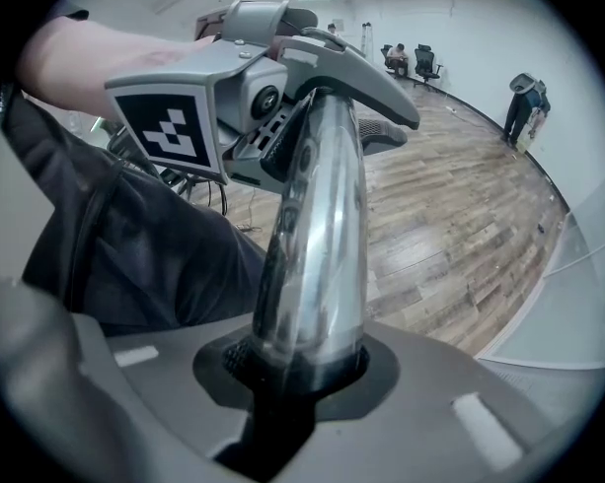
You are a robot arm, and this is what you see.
depth order pixel (371, 172) vs pixel (409, 203) - farther ... pixel (371, 172)
pixel (429, 196) to pixel (399, 150) straight line ... 0.594 m
measured depth of pixel (429, 241) ... 0.778 m
distance from camera to pixel (399, 150) ... 1.154 m
depth order pixel (429, 196) vs pixel (396, 172) - farther ... pixel (396, 172)
pixel (370, 308) observed depth ... 0.713 m
pixel (396, 172)–pixel (429, 241) distance ... 0.634 m
